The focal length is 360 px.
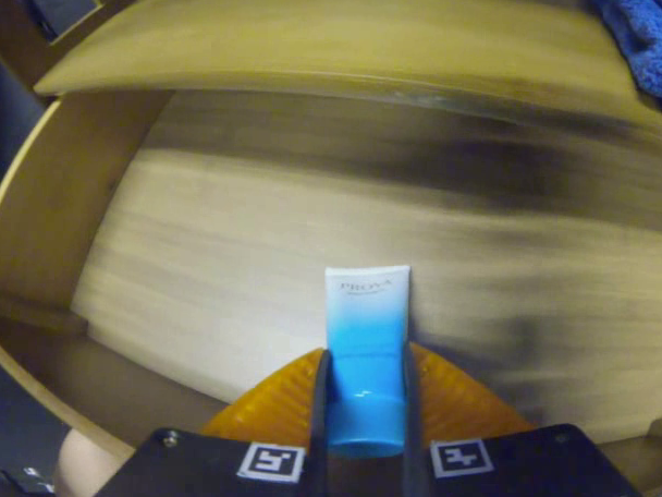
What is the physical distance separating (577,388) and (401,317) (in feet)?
0.462

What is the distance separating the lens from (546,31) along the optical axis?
11.6 cm

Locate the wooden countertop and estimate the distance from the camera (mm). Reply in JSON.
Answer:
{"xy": [316, 20], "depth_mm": 136}

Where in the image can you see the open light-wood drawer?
[44, 216]

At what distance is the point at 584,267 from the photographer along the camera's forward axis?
193 mm

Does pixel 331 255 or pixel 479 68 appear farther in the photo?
pixel 331 255

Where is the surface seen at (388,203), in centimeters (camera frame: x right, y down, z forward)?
(3.8, -3.4, 23.3)

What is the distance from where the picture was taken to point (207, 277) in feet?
0.788

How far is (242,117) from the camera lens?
11.00 inches

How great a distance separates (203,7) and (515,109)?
203 mm

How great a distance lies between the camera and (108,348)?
0.237m

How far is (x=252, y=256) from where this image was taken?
239 mm

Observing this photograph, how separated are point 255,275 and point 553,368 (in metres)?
0.206

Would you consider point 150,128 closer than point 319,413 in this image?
No

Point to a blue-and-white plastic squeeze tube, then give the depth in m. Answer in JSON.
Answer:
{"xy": [367, 352], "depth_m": 0.141}

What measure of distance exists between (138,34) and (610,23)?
0.937ft

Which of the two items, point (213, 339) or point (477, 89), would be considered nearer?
point (477, 89)

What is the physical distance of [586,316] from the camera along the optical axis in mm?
183

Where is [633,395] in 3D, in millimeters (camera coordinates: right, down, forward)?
(200, 125, 157)

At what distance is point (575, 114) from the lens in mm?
96
